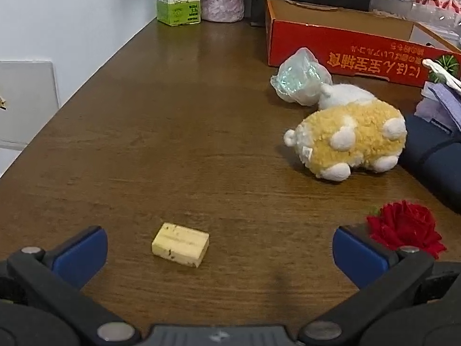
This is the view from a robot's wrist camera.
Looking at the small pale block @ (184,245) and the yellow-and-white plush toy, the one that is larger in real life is the yellow-and-white plush toy.
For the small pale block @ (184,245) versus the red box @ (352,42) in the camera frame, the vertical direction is down.
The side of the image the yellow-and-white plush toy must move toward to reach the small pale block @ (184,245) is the left.
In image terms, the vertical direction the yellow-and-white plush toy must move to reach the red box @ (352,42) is up.
